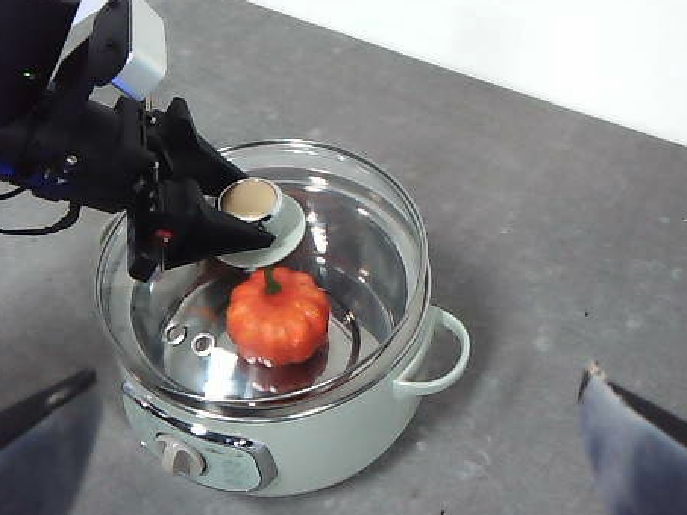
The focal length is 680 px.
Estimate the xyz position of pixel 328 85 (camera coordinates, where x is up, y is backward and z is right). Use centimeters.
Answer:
(22.5, -89.3, -2.0)

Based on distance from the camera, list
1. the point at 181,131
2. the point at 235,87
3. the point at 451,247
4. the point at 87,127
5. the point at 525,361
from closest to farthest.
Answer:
the point at 87,127 < the point at 181,131 < the point at 525,361 < the point at 451,247 < the point at 235,87

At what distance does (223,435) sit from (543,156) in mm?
520

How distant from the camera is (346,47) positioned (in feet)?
3.125

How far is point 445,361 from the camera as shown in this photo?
61.3 cm

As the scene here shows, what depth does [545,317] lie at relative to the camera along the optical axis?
0.643 m

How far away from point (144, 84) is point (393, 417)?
0.284 m

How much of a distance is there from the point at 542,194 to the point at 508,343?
0.670ft

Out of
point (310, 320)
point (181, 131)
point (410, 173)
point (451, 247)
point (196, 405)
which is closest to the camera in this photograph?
point (196, 405)

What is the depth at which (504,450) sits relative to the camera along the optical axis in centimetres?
55.6

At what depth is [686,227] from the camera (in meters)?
0.712

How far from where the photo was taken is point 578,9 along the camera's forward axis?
765 mm

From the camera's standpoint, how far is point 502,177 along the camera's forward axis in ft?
2.520

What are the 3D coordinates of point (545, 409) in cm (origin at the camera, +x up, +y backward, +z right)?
(-12.9, -58.0, 17.1)

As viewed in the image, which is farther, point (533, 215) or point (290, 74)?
point (290, 74)

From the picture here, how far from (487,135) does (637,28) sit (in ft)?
0.633

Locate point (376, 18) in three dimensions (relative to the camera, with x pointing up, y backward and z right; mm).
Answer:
(325, -930, 45)

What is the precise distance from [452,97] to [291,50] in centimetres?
23.9

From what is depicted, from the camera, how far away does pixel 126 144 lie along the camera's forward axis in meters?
0.409

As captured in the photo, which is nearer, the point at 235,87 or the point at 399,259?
the point at 399,259

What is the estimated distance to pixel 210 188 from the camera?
0.504m

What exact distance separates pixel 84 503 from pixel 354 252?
28.9cm

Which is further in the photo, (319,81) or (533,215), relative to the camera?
(319,81)
